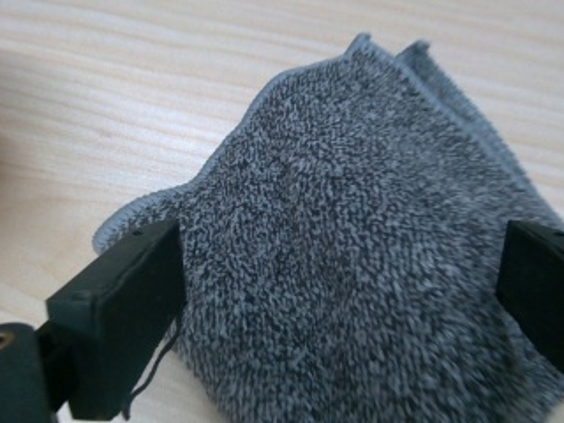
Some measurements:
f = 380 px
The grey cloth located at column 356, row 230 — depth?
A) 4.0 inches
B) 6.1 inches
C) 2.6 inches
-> A
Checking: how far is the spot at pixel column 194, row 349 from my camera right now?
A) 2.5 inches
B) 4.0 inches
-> B
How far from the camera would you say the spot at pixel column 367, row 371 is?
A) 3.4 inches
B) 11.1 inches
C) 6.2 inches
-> A
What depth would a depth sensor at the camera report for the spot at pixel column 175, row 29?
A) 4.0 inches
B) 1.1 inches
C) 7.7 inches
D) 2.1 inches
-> C
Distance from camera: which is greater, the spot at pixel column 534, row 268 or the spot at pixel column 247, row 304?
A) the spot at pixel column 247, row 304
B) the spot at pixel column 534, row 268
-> A
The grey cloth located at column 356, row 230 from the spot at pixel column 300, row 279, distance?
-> 0.8 inches
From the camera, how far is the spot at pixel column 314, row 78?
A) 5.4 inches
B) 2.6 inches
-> A
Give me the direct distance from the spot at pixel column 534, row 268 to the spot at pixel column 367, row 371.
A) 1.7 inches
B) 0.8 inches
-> A
